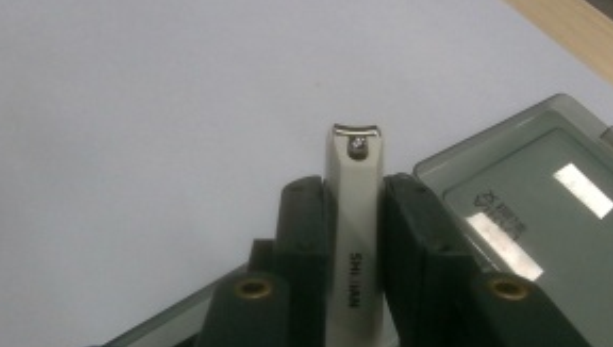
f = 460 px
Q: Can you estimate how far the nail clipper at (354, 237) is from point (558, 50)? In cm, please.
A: about 27.8 cm
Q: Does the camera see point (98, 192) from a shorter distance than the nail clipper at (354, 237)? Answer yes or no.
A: no
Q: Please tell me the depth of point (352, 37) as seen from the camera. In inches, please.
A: about 11.2 in
